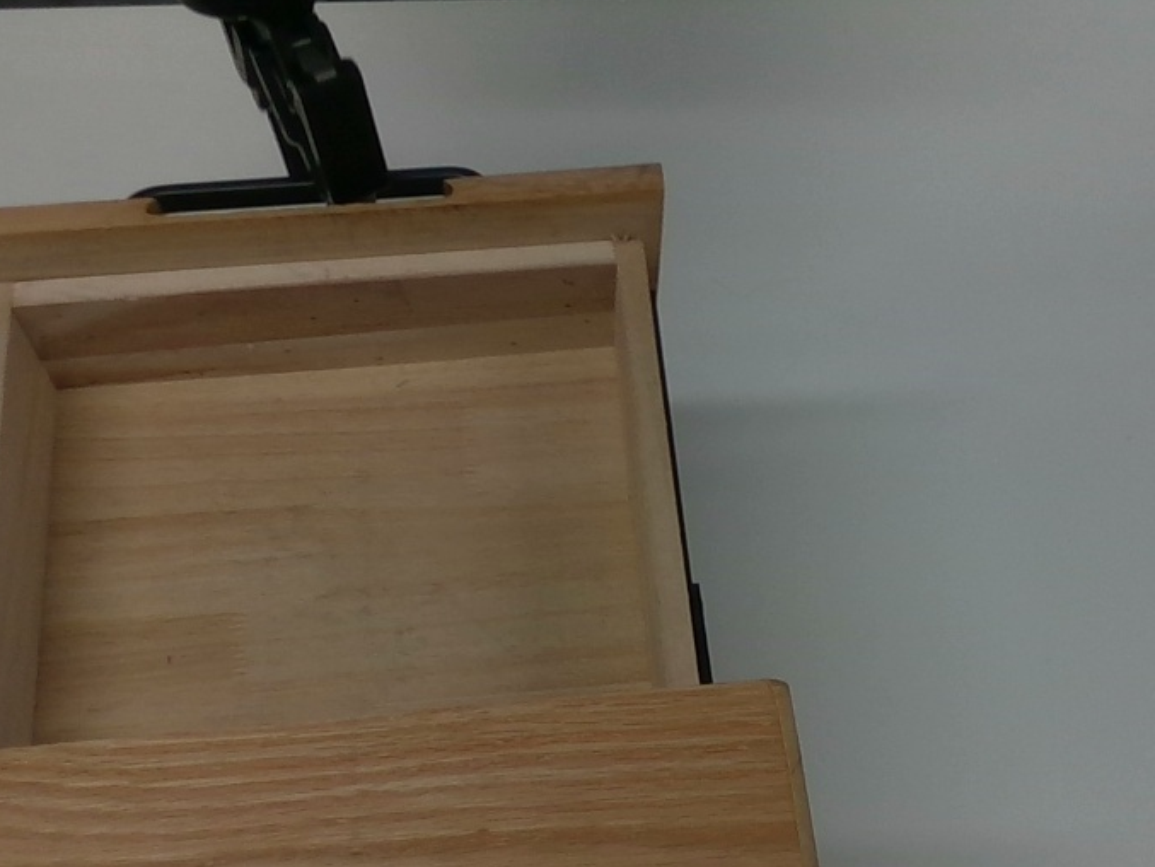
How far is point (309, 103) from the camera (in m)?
0.617
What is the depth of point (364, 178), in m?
0.652
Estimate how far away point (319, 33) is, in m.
0.632
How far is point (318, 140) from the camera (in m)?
0.632
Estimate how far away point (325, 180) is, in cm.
65.5
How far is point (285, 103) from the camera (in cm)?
65.4
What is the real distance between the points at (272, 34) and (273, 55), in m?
0.014
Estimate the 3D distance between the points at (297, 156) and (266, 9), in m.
0.132
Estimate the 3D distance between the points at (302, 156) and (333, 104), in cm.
13.2
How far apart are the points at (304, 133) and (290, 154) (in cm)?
9.0
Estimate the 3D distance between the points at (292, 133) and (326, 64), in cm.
4.5
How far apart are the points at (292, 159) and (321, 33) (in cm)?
12.2
